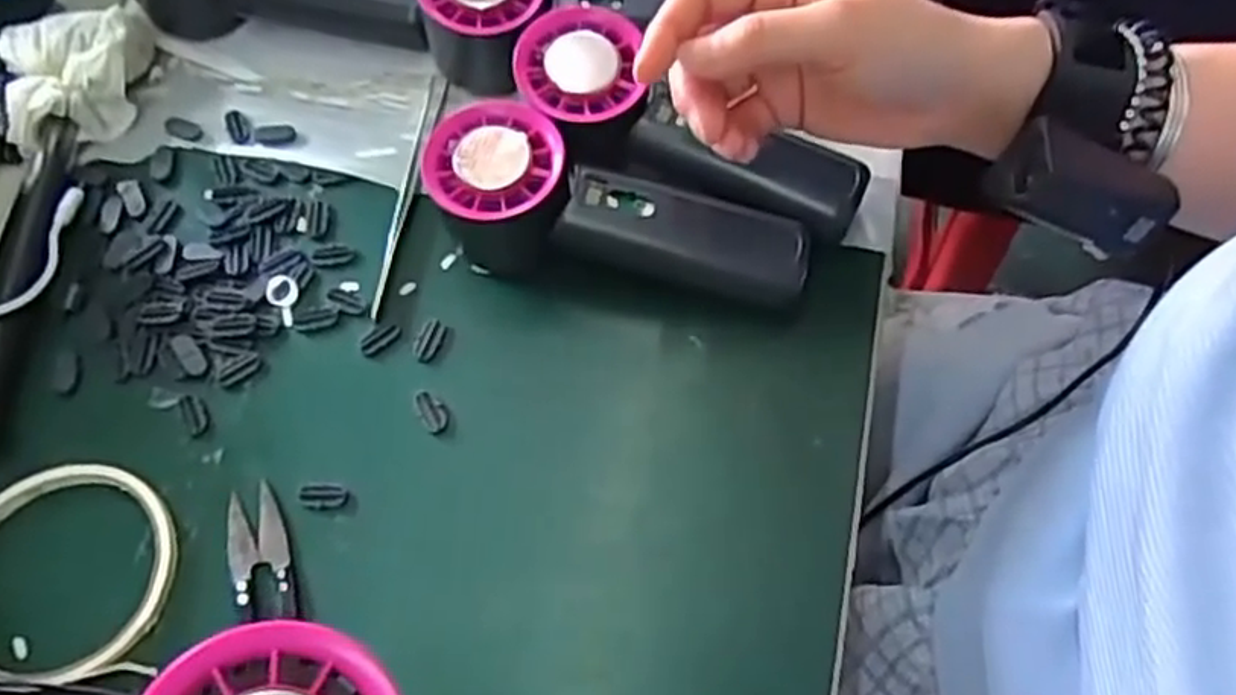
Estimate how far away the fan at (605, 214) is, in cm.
41.3
